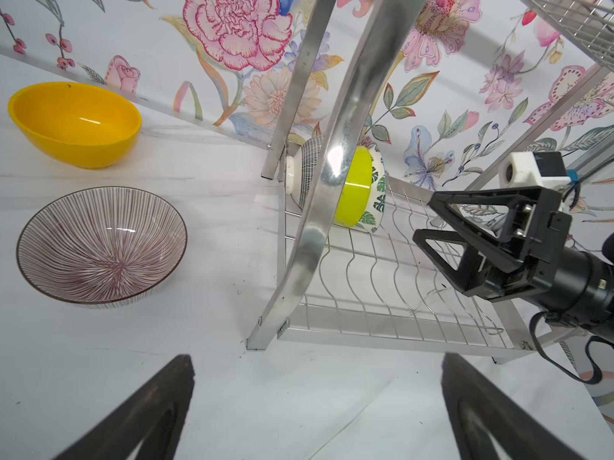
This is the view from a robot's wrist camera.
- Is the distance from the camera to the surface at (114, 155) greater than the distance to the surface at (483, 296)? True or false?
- true
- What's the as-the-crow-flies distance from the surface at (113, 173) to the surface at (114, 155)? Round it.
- The distance is about 4 centimetres.
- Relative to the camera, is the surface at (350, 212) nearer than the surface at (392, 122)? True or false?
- true
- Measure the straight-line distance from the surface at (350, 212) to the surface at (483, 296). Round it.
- Looks like 17 centimetres.
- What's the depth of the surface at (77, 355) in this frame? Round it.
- That's 23 centimetres.
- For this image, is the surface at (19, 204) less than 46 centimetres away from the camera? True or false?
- true
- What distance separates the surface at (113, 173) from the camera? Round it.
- About 34 centimetres from the camera.
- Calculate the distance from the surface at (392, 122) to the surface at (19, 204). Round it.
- That's roughly 56 centimetres.
